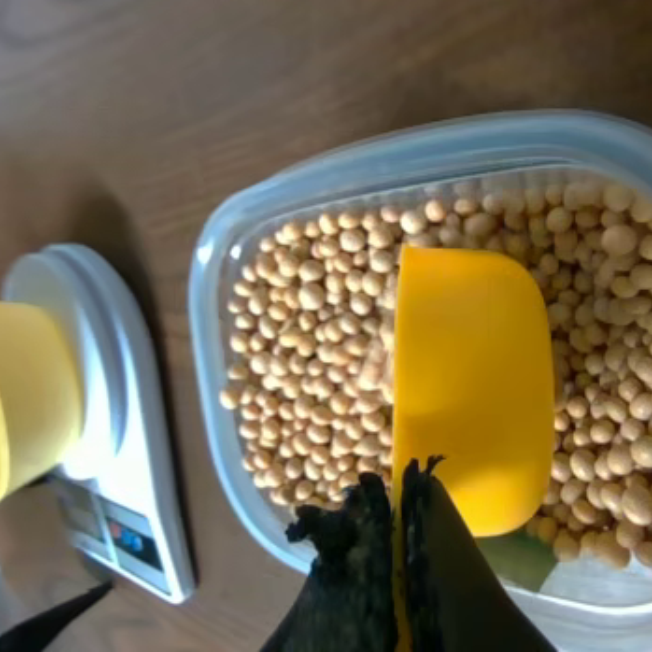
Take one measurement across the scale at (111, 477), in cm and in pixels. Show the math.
Actual span ≈ 22.2 cm
Edge pixels: (56, 246), (148, 588)
Span in pixels = sqrt((148 - 56)^2 + (588 - 246)^2) = 354 px
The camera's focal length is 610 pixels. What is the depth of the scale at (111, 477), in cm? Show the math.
Depth = focal length * actual span / span in pixels = 610 * 22.2 / 354 = 38.3 cm
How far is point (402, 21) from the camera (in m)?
0.217
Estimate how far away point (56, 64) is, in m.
0.382
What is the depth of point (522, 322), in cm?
12.6
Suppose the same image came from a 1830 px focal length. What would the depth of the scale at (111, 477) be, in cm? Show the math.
Depth = focal length * actual span / span in pixels = 1830 * 22.2 / 354 = 114.8 cm
